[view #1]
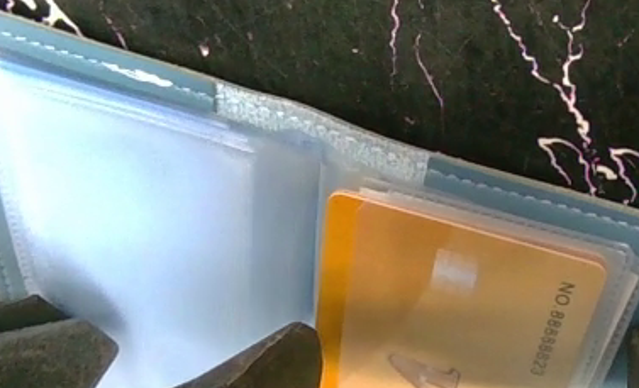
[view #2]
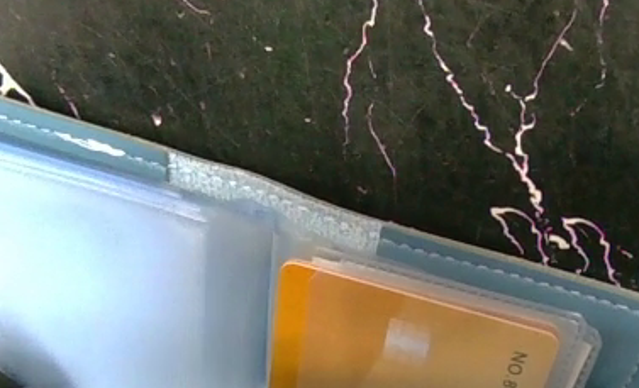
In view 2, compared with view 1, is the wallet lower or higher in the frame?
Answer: lower
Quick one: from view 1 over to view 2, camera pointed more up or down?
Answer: up
